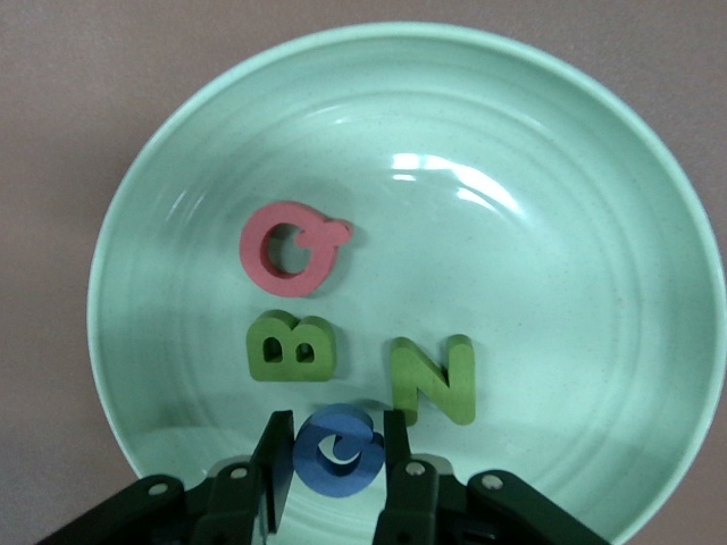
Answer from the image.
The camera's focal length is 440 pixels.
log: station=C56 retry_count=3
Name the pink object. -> A toy letter Q
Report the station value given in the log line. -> The station value is C56.
Let me know the depth of the blue letter at pixel <332, 450>. Give it in inches. Answer in a sentence. -> The range from the camera to the blue letter at pixel <332, 450> is 6.1 inches.
Report the depth value at the surface at <656, 295>. Give it in inches. Answer in a sentence. -> Seen from the camera, the surface at <656, 295> lies at a depth of 5.4 inches.
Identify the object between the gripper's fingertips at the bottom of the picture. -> A blue toy letter
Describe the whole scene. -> A round, shiny pale green plate sits on a brownish surface with several colourful toy letters on and above it. A black two-fingered gripper reaches in from the bottom edge, with a blue letter between its fingertips.
From where the camera is, is the mint plate at pixel <568, 284> the more distant one compared to the surface at <475, 480>? -> yes
